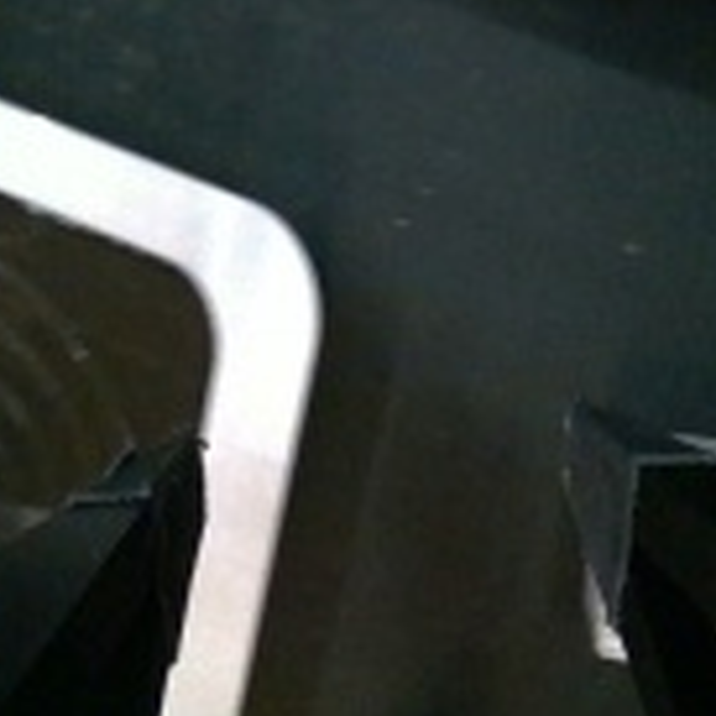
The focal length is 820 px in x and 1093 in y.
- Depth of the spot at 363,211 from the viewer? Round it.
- about 0.19 meters
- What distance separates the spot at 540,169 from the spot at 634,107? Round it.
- about 0.02 meters
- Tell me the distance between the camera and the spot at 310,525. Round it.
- about 0.21 meters
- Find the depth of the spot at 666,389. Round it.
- about 0.19 meters
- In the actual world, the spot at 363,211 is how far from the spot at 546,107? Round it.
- about 0.05 meters
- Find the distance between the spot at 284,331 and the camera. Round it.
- about 0.18 meters
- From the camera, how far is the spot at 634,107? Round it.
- about 0.18 meters
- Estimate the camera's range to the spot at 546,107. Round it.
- about 0.19 meters
